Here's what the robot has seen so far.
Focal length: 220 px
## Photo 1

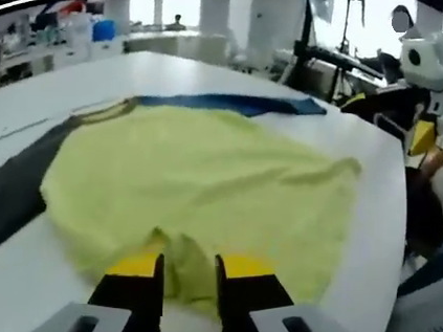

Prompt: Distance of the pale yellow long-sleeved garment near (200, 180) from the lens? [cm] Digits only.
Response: 23

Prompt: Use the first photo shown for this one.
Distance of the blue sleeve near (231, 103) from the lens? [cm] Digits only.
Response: 44

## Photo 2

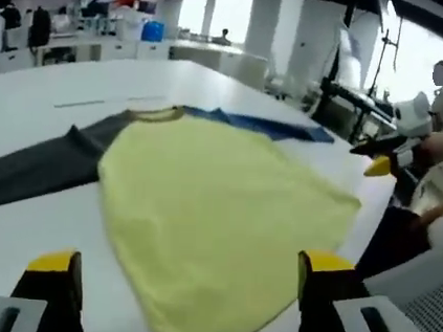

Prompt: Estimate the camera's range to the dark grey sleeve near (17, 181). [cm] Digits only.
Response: 20

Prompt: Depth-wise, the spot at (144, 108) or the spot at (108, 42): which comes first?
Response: spot at (144, 108)

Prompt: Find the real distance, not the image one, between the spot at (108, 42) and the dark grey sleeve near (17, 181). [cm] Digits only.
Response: 226

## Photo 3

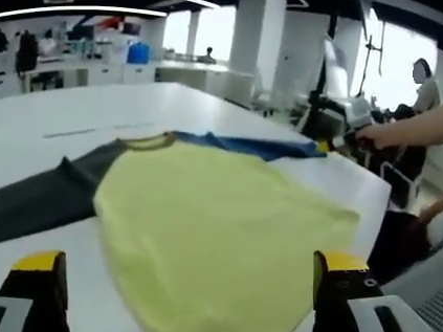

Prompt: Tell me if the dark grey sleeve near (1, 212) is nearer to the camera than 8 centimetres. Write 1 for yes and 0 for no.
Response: 0

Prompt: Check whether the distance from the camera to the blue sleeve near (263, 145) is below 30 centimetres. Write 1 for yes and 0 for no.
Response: 0

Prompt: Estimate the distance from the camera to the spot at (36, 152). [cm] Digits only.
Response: 32

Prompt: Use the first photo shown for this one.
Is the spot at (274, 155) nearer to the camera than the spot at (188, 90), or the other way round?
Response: spot at (274, 155)

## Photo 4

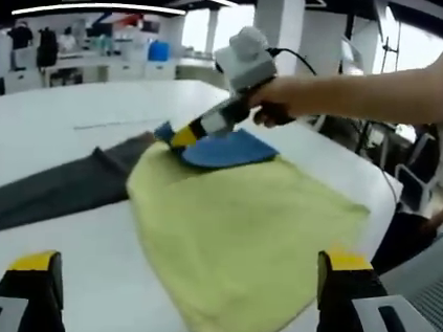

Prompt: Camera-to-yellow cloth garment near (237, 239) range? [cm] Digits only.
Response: 26

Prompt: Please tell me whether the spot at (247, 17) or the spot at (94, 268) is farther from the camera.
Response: spot at (247, 17)

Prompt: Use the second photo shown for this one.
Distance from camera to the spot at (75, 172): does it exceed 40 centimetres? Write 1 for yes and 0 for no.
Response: 0

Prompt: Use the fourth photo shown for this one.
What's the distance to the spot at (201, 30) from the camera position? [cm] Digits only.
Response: 521

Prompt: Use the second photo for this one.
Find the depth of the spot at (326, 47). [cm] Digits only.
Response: 366

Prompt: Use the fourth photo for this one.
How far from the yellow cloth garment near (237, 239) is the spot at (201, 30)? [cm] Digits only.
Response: 621

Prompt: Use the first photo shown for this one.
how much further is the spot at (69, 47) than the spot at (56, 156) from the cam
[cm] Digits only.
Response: 132

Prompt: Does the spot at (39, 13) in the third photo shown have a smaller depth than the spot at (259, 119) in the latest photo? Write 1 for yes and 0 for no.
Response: 0

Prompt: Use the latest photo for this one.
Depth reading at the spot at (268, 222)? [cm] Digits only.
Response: 30

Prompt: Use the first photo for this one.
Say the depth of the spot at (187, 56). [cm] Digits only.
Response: 277

